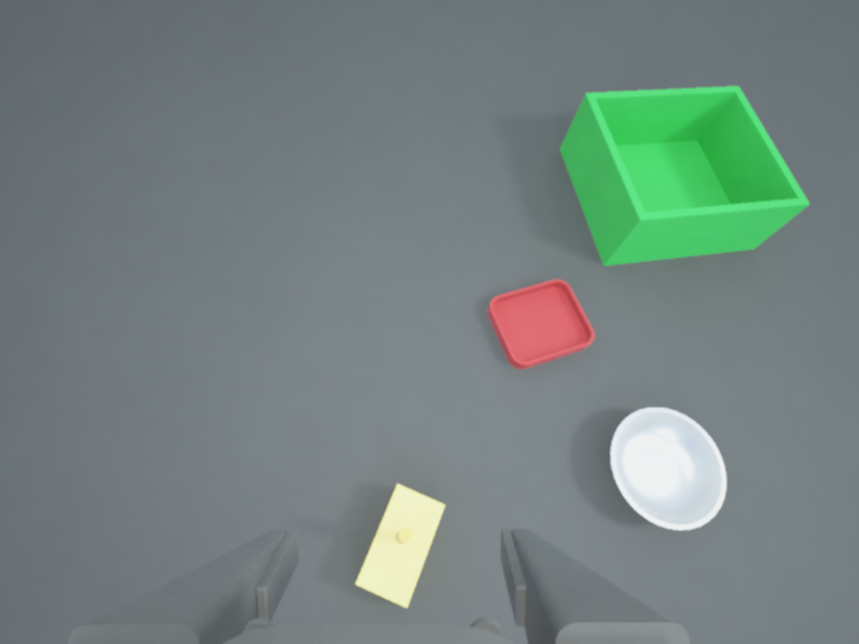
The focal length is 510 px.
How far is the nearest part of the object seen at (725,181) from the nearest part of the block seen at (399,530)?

24.6 cm

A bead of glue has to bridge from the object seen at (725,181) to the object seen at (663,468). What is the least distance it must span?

13.2 cm

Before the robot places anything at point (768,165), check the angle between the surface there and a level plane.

89°

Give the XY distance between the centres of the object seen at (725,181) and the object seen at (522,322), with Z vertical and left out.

18.8 cm

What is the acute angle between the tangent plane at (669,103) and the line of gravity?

0°

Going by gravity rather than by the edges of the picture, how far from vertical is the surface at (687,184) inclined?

90°

